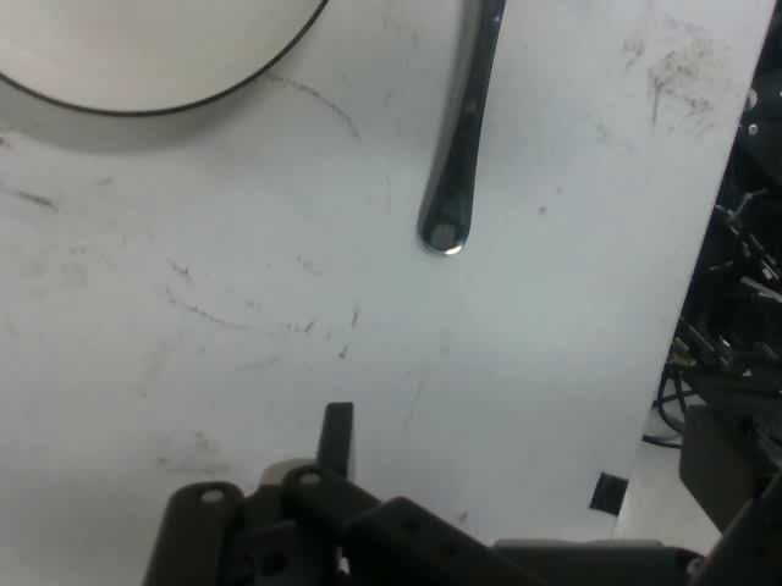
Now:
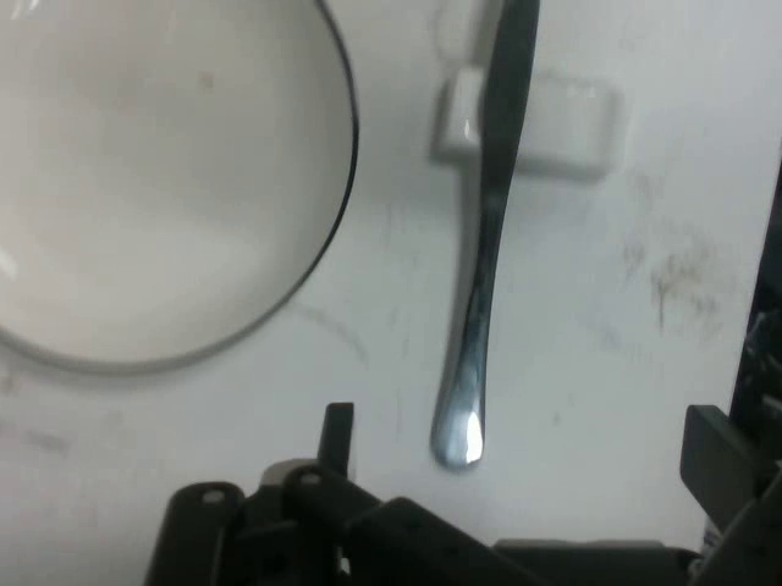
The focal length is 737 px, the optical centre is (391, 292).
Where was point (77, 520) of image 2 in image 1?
[66, 280]
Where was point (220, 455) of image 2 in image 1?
[210, 226]
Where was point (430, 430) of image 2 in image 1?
[418, 215]
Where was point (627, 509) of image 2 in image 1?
[602, 303]
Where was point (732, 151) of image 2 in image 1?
out of view
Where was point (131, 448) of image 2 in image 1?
[121, 212]
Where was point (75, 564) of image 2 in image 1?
[62, 323]
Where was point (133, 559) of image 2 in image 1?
[121, 322]
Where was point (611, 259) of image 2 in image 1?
[611, 52]
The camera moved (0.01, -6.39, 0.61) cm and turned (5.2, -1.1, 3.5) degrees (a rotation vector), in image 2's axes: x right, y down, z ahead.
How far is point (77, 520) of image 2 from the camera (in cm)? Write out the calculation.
In image 1: (66, 280)
Lens distortion: small
Corrected for the turn = (66, 280) rotated by (-5.2, 1.1, -3.5) degrees = (83, 366)
Shift in y = 366 − 520 = -154 px
Pixels from centre = 366 − 292 = 74 px
Depth = (focal length × move down − pixels from centre × move ahead) / shift = (737 × (-6.39) − 74 × 0.61) / (-154) = (-4709.43 − 45.14) / (-154) = -4754.57 / (-154) = 30.9 cm
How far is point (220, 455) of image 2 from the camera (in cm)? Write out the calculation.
In image 1: (210, 226)
Lens distortion: small
Corrected for the turn = (210, 226) rotated by (-5.2, 1.1, -3.5) degrees = (224, 304)
Shift in y = 304 − 455 = -151 px
Pixels from centre = 304 − 292 = 12 px
Depth = (focal length × move down − pixels from centre × move ahead) / shift = (737 × (-6.39) − 12 × 0.61) / (-151) = (-4709.43 − 7.32) / (-151) = -4716.75 / (-151) = 31.2 cm
